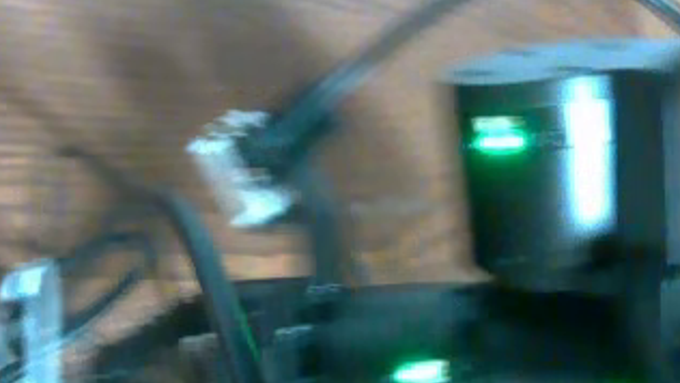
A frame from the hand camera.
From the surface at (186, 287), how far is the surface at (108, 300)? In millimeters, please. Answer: 48 mm.
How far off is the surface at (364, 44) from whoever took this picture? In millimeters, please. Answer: 536 mm.
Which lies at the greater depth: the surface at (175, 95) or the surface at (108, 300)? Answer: The surface at (175, 95).
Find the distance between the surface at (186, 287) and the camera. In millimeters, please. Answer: 386 mm.
